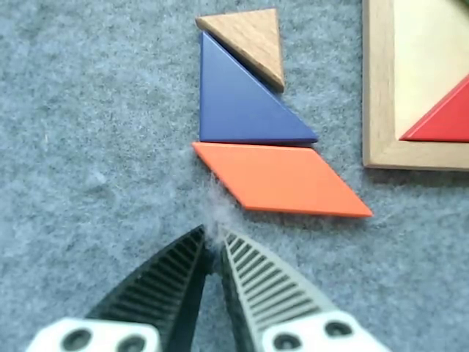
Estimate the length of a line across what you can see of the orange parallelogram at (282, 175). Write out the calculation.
True span ≈ 2.5 cm
Endpoints: (280, 211), (284, 147)
Span in pixels = √((284 − 280)² + (211 − 147)²) = 64 px
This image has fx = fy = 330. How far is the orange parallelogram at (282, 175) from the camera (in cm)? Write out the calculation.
Depth = focal length × true span / span in pixels = 330 × 2.5 / 64 = 12.9 cm
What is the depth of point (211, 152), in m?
0.129
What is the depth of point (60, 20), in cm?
14.9
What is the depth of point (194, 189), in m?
0.136
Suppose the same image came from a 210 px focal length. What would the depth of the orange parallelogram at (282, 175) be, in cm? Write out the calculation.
Depth = focal length × true span / span in pixels = 210 × 2.5 / 64 = 8.2 cm
